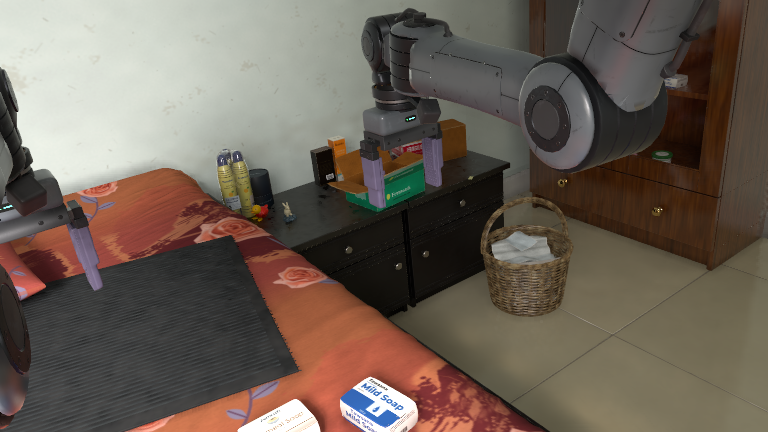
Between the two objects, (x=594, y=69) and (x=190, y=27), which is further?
(x=190, y=27)

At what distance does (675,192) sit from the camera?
2.10m

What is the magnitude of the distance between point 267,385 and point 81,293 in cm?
54.0

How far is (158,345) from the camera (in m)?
1.04

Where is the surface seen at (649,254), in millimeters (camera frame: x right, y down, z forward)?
(972, 141, 2257)

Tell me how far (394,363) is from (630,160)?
159.1 centimetres

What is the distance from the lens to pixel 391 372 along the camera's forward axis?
36.51 inches

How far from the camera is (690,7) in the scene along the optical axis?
1.375 feet

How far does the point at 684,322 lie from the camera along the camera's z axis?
1.87 meters

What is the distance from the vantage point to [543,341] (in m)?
1.85

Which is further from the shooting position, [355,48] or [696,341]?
[355,48]

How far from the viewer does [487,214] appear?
214.2 cm

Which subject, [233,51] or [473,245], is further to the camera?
[473,245]

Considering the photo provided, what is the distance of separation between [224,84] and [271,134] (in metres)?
0.23

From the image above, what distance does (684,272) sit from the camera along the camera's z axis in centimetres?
212.4

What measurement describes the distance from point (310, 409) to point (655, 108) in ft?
2.01

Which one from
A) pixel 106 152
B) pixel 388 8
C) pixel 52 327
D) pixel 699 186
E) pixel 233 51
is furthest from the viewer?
pixel 388 8

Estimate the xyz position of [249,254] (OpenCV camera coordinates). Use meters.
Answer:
(-0.291, 0.083, 1.332)

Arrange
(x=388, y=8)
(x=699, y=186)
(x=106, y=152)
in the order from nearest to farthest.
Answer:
(x=106, y=152), (x=699, y=186), (x=388, y=8)

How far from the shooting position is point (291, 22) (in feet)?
6.49

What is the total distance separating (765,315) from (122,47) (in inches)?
80.13

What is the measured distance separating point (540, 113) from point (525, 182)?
7.955 ft

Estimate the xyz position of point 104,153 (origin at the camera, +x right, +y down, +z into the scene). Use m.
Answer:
(-0.798, -0.178, 1.760)
